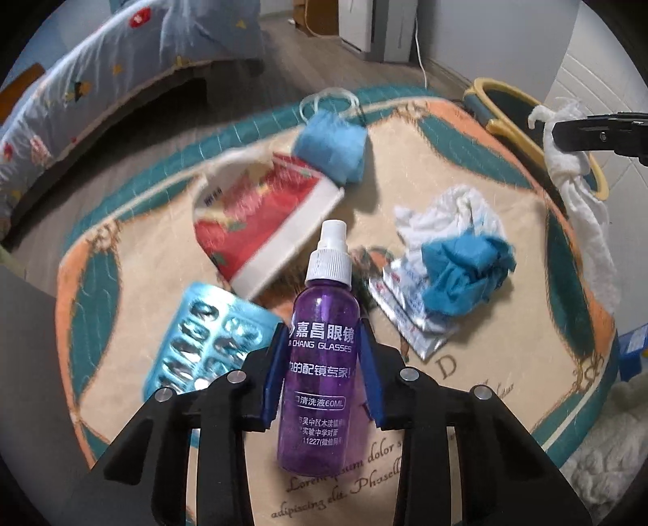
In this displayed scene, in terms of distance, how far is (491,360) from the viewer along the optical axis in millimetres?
125

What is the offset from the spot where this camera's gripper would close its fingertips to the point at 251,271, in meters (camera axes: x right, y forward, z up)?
(-0.042, 0.009, 0.032)

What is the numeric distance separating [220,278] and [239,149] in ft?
0.383

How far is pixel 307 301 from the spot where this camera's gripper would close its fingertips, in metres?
0.031

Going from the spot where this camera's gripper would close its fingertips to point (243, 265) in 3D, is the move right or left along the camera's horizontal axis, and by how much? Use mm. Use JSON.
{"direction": "left", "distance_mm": 47}

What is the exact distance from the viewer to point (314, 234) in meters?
0.157

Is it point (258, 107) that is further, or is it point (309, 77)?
point (309, 77)

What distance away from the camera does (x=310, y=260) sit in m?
0.122

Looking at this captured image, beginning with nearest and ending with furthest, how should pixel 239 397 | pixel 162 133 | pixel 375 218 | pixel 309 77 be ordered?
pixel 239 397 → pixel 375 218 → pixel 162 133 → pixel 309 77

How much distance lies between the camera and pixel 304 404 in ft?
0.295

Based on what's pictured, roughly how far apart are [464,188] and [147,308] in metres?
0.246

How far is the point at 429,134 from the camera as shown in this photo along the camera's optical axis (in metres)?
0.197

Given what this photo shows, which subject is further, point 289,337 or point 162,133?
point 162,133

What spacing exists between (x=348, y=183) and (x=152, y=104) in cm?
117.0

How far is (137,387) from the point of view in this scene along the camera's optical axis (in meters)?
0.120

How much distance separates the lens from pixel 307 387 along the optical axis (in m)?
0.092

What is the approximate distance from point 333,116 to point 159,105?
3.465 ft

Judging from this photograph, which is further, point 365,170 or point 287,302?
point 365,170

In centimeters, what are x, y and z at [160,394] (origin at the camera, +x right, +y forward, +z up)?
(-5.4, 6.1, -4.2)

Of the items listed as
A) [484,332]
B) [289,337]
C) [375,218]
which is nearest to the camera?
[289,337]

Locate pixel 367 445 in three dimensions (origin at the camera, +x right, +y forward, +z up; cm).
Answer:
(2.4, 11.1, -9.9)

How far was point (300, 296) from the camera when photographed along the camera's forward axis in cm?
11.3

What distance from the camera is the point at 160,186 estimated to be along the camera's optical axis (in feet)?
0.580

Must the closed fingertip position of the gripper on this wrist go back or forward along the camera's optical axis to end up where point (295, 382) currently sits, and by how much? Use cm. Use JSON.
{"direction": "back", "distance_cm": 3.6}

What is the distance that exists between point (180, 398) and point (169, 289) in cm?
11.0

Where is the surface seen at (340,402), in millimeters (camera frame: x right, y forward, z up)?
(7, 92, -56)

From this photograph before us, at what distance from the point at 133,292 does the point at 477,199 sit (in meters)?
0.264
